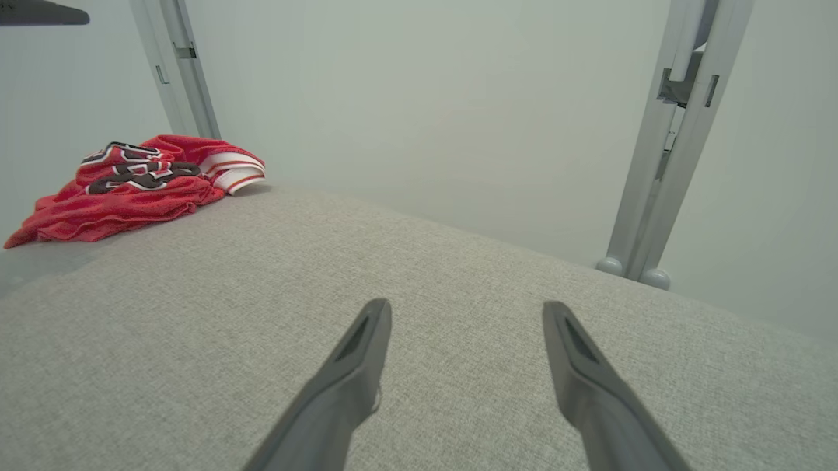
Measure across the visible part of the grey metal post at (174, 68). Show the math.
Actual size: about 11.0 cm
Endpoints: (152, 75), (199, 62)
Size in the image = sqrt((199 - 152)^2 + (75 - 62)^2) = 49 px
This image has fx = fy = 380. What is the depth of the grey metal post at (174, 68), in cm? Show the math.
Depth = focal length * actual size / size in the image = 380 * 11.0 / 49 = 85.3 cm
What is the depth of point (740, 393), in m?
0.20
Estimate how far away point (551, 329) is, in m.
0.10
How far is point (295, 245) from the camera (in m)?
0.33
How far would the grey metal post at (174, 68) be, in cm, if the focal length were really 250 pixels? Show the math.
Depth = focal length * actual size / size in the image = 250 * 11.0 / 49 = 56.1 cm
